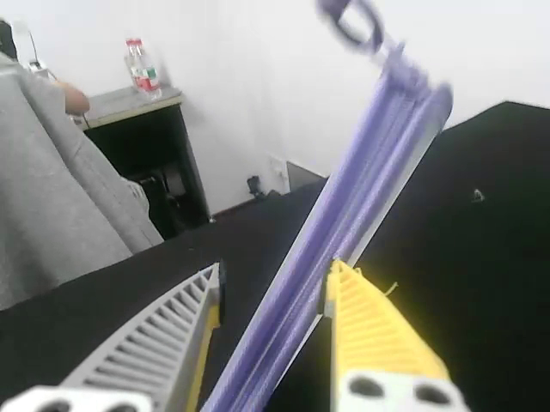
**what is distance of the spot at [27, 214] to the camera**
roughly 49.8 cm

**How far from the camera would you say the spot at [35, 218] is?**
roughly 50.2 cm

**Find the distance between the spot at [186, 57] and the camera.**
roughly 158.0 cm

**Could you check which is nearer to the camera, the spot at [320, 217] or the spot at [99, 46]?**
the spot at [320, 217]

